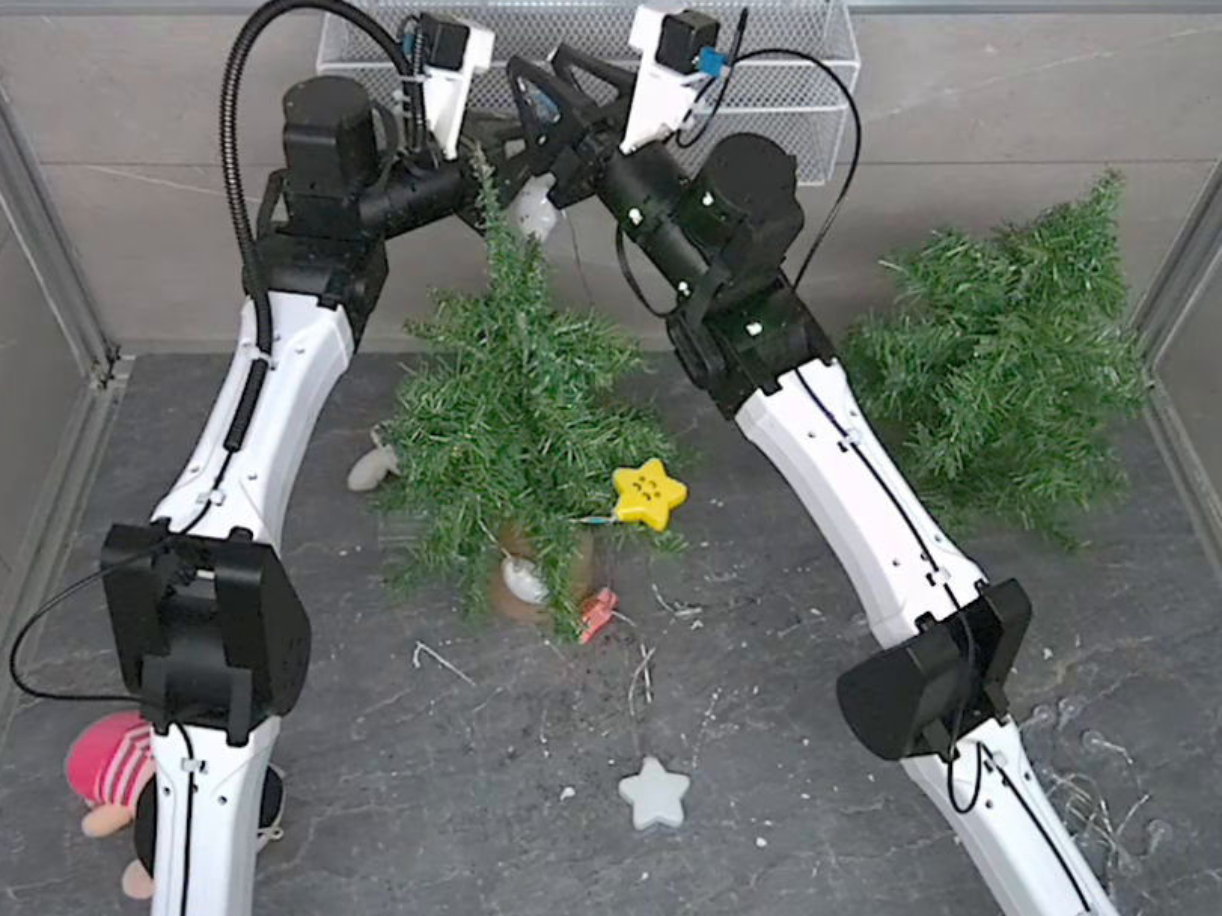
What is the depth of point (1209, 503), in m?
1.17
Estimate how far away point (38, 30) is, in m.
0.98
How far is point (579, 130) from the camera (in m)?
0.71
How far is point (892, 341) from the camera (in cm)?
86.6
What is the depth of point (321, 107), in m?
0.71
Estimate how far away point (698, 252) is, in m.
0.70
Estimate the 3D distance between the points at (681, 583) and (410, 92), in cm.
52.1
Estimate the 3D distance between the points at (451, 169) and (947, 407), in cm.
41.2
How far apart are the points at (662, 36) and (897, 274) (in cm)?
31.0
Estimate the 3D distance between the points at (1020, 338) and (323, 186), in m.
0.52
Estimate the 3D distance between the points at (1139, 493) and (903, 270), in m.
0.43
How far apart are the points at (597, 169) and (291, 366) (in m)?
0.24
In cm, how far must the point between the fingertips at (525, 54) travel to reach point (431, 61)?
6.5
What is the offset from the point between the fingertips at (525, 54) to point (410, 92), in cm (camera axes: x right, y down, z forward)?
-7.7, 3.1, -1.4
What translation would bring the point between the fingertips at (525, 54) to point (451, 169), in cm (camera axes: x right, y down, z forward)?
-5.4, 7.3, 2.6
